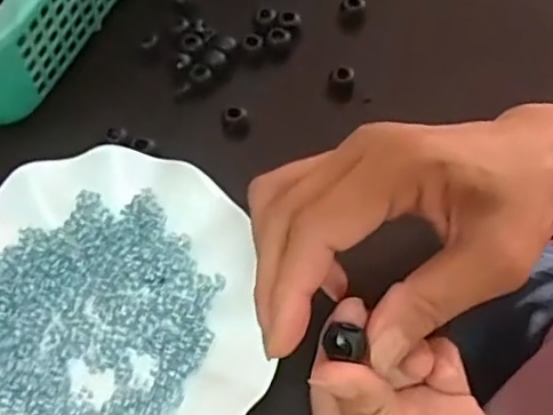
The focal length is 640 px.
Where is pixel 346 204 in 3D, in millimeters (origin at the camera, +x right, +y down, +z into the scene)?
(24, -1, 223)

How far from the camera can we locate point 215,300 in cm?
33.8

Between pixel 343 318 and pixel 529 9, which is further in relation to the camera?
pixel 529 9

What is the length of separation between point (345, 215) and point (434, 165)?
35mm

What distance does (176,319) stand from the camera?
13.27 inches

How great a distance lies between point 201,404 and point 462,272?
15.0cm

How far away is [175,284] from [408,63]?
9.97 inches

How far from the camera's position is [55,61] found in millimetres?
389

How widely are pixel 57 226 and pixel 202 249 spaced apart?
0.277 ft

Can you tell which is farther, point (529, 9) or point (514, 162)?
point (529, 9)

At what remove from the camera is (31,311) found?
1.115 ft

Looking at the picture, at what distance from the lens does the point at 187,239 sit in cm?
35.1

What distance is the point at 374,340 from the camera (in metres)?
0.228

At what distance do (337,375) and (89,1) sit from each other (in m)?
0.282

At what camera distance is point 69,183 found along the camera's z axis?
0.362 m

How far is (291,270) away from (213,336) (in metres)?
0.118

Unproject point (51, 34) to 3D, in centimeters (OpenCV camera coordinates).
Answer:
(-12.8, -9.8, 37.0)

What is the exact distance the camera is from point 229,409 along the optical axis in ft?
1.003

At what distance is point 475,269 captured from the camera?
0.755 ft

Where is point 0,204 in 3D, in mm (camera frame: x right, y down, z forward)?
(-153, -2, 356)
